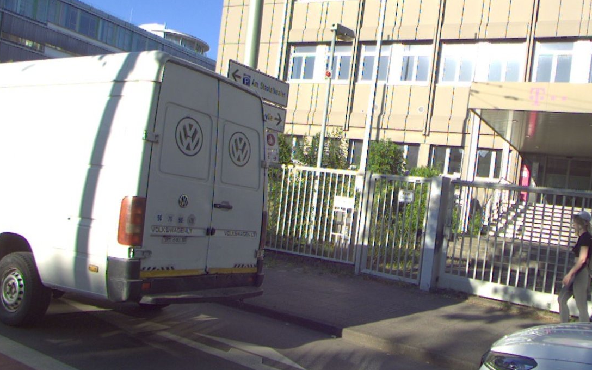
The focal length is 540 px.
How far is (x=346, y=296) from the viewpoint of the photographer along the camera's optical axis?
27.4ft

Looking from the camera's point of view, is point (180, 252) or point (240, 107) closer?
point (180, 252)

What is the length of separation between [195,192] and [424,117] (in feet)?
78.5

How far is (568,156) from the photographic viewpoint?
943 inches

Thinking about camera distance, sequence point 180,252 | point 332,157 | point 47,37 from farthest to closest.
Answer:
point 47,37 → point 332,157 → point 180,252

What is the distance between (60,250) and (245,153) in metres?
1.93

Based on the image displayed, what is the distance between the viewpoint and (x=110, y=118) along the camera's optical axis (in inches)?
192

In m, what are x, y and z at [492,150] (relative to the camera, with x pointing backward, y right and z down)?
(-25.91, 9.74, -1.62)

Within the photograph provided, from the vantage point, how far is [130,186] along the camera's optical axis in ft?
15.2

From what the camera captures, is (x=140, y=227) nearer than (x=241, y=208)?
Yes

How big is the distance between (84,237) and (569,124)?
53.1ft

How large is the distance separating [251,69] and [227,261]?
19.4 ft

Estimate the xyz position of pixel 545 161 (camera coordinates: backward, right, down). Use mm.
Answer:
(-24575, 11880, -1069)

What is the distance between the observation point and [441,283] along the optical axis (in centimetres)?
934

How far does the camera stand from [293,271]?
34.1 feet

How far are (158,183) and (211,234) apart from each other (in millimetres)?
777

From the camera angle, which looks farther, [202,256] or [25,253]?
[25,253]

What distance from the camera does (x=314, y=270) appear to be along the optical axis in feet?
34.6

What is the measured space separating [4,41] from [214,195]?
225 ft

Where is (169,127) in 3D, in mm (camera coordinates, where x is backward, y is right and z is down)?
(-4900, -1104, -481)

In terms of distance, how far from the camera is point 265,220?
19.4ft

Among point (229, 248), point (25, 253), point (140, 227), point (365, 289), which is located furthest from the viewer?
point (365, 289)

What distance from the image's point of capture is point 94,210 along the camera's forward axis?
15.6ft
